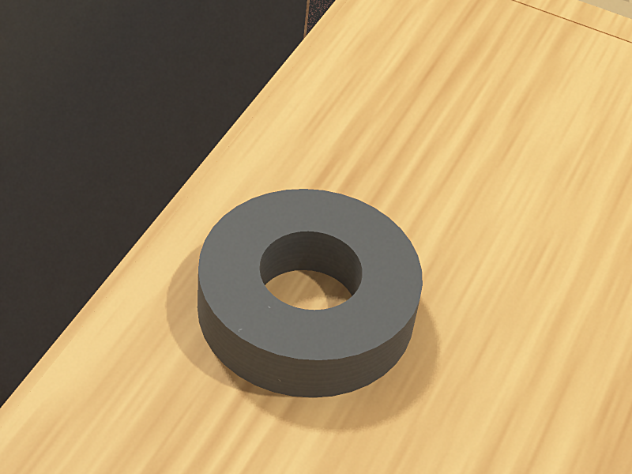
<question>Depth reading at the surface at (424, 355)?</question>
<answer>Depth: 40.1 centimeters.</answer>
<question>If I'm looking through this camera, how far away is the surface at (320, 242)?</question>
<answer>It's roughly 41.0 centimeters from the lens.</answer>
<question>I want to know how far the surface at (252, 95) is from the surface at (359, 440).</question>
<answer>approx 103.6 centimeters</answer>
